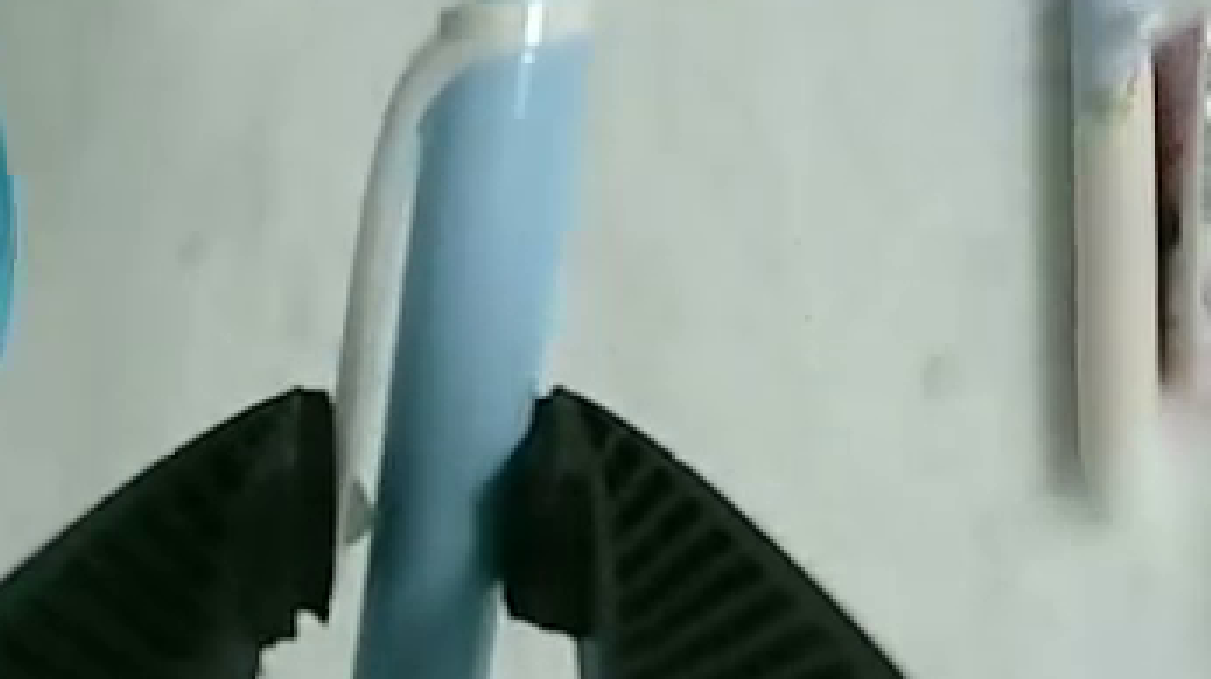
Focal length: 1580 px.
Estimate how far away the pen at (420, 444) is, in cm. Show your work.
Real size ≈ 1.5 cm
Edge pixels: (338, 432), (508, 457)
Apparent size = sqrt((508 - 338)^2 + (457 - 432)^2) = 172 px
Depth = focal length * real size / apparent size = 1580 * 1.5 / 172 = 13.8 cm
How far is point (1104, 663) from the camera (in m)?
0.26
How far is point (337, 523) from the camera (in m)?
0.14
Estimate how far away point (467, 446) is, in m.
0.14
